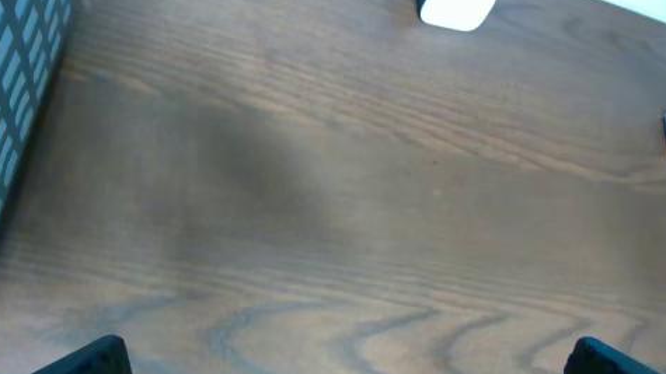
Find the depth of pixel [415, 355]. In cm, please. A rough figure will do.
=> 42
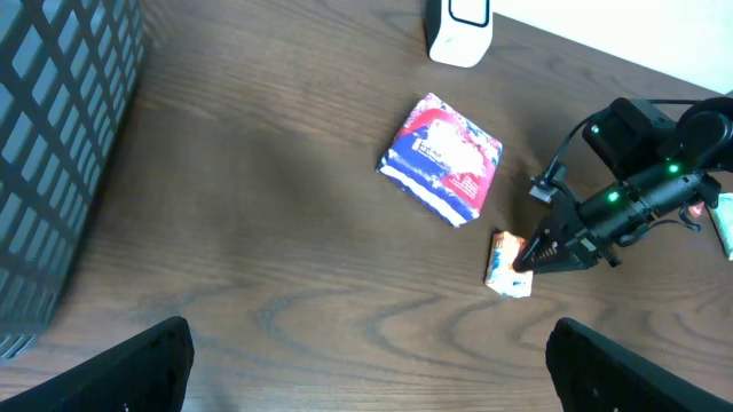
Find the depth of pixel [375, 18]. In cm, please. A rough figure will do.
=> 57
